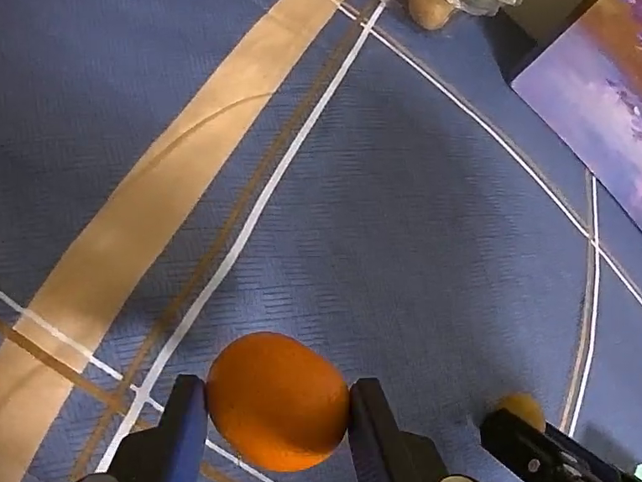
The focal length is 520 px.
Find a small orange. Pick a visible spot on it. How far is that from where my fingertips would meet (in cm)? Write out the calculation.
Where the fingertips would meet: at (269, 387), depth ~ 13.1 cm
Small orange: at (279, 399), depth ~ 10.2 cm
Forward = object depth - fingertip depth = 10.2 - 13.1 = -2.9 cm
Right of the fingertips ~ 0.2 cm
Down from the fingertips ~ -0.5 cm
Straight-line distance = sqrt(forward**2 + right**2 + down**2) = sqrt((-2.9)**2 + 0.2**2 + (-0.5)**2) = 2.9 cm
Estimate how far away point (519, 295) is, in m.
0.238
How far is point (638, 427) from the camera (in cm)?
25.3
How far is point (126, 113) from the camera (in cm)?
18.0
